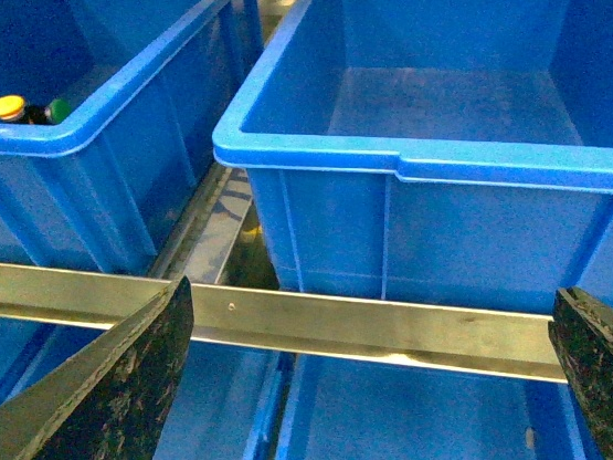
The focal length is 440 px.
Aligning the TCP with the metal bar at 492,343 requires a shift to the right.
The camera is separated from the metal bar at 492,343 by 0.326 m.
For pointing at the metal bar at 492,343, the required shift in the wrist image is down.
